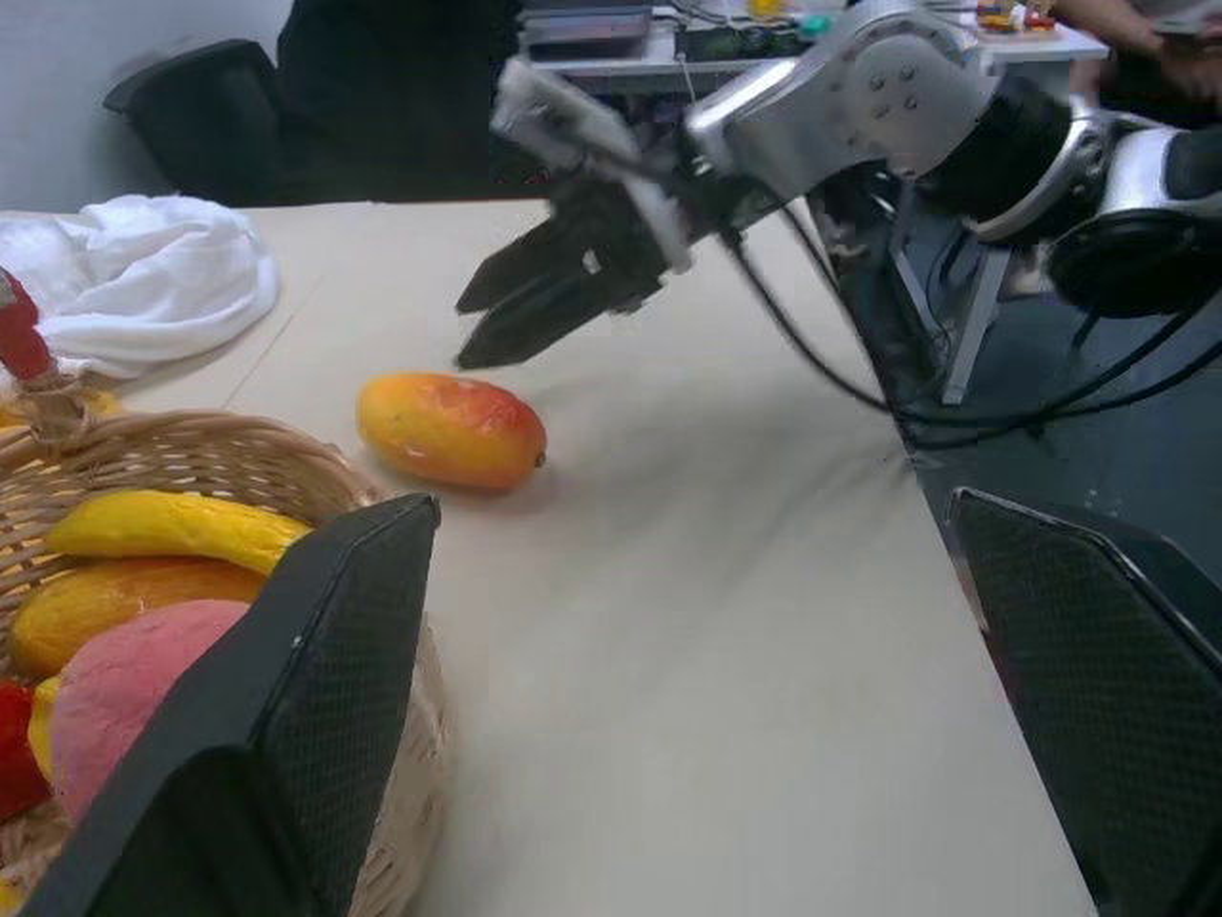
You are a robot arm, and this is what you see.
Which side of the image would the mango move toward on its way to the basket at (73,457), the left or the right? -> left
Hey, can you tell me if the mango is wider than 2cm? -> Yes.
